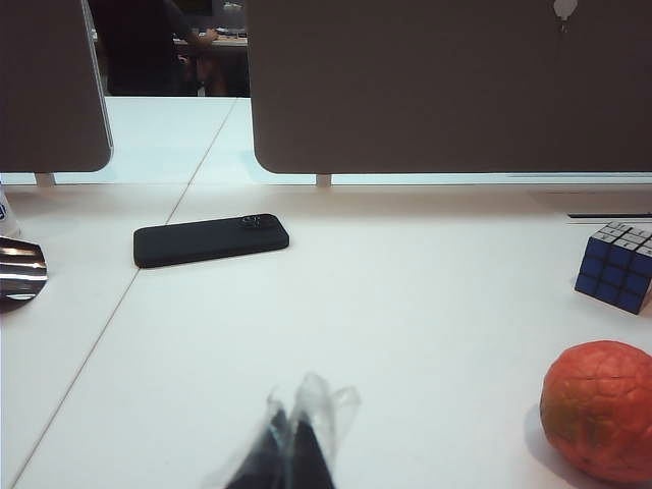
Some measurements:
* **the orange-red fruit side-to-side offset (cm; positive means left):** -14
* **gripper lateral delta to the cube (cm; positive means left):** -26
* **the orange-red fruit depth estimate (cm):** 24
